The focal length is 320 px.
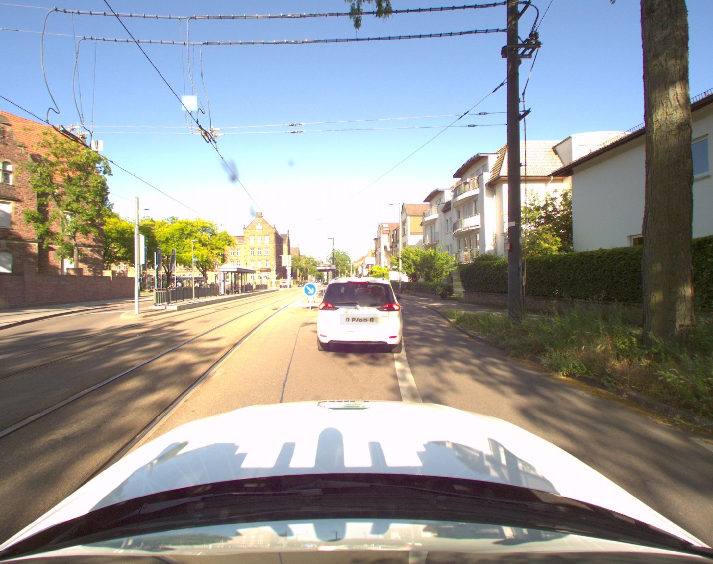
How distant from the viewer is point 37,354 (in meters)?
6.98

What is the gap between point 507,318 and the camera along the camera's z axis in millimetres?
8953

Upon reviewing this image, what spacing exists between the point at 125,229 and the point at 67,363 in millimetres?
57986

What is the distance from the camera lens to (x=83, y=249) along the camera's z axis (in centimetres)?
3504

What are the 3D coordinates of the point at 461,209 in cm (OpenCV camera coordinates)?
(948, -649, 2969)

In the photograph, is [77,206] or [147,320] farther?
[77,206]

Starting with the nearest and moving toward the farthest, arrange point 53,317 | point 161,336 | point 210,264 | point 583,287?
point 161,336
point 583,287
point 53,317
point 210,264

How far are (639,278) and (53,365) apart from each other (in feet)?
34.2

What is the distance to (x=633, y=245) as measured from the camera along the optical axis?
14466 millimetres

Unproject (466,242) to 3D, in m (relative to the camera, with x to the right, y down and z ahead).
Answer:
(9.81, -3.53, 29.28)

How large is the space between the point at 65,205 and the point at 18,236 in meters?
5.49

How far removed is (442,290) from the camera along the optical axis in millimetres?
23657

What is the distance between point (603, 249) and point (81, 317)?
68.2 feet

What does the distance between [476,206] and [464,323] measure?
1926 centimetres

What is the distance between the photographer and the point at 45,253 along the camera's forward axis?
3200 centimetres

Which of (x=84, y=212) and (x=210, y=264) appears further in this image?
(x=210, y=264)

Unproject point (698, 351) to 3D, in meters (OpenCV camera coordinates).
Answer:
(4.71, 0.95, 4.71)

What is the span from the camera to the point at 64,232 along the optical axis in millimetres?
28637

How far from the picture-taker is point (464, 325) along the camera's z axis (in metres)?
10.4

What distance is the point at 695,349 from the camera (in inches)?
182

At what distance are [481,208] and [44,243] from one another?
132ft

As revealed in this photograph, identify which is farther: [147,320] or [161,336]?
[147,320]

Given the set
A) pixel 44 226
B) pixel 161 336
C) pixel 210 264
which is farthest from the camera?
pixel 210 264
